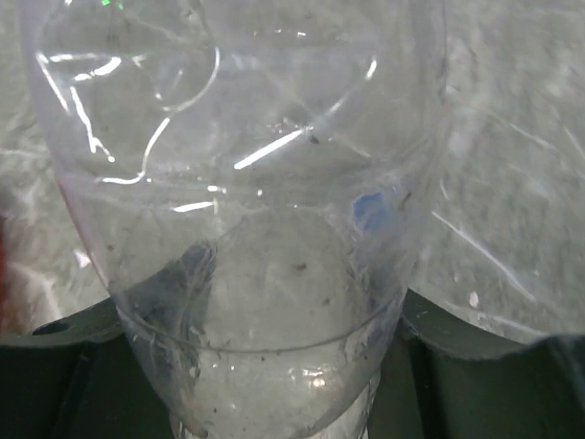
- Estimate the camera's range to pixel 42,164.
- I'd estimate 14.8 inches.
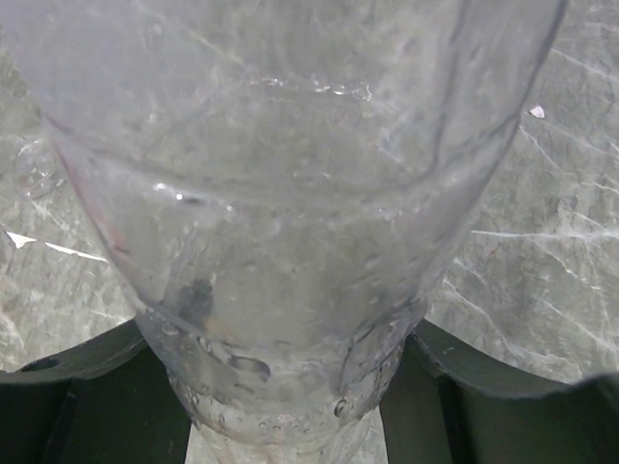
- Estimate the camera's range to pixel 107,444.
- I'd estimate 2.9 inches.
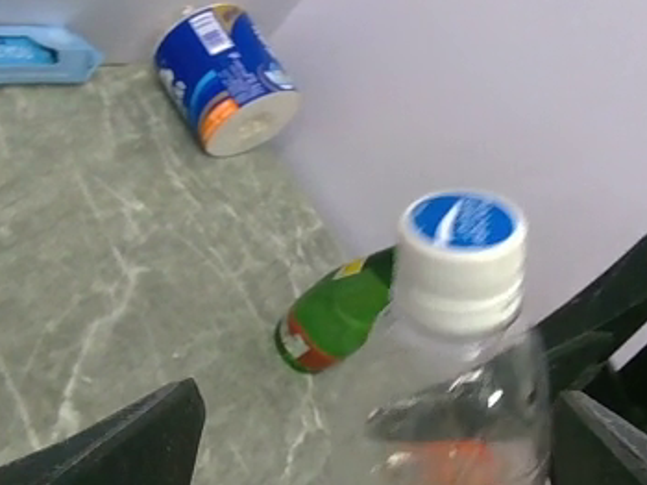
- Estimate the camera's range to pixel 237,21.
- I'd estimate 27.8 inches.
